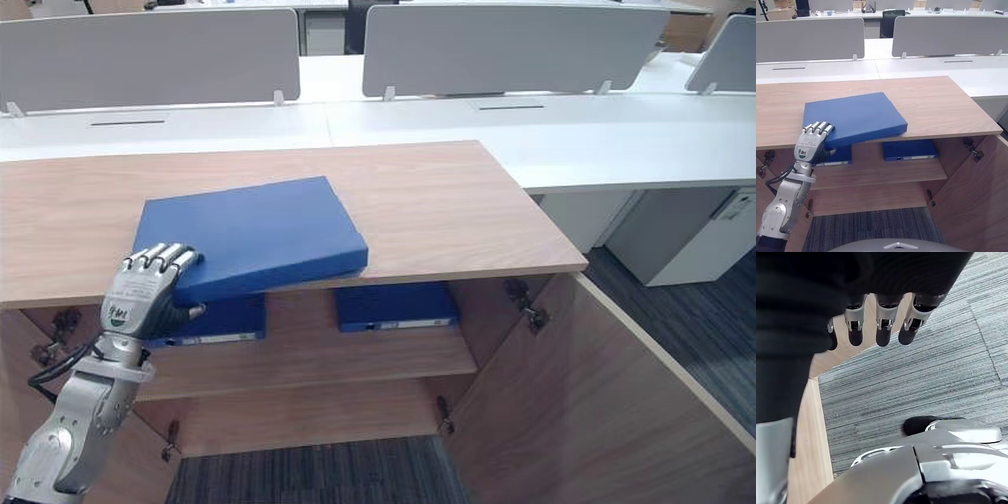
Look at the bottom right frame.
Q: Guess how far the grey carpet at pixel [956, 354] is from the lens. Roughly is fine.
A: 600 millimeters
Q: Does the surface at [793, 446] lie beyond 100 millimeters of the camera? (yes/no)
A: no
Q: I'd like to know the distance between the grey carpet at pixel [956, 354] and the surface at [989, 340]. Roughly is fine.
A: 102 millimeters
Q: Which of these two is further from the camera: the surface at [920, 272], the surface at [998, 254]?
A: the surface at [998, 254]
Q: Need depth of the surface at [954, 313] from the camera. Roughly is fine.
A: 632 millimeters
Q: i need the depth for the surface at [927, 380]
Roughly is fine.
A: 599 millimeters
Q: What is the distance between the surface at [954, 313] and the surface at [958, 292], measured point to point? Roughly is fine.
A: 81 millimeters
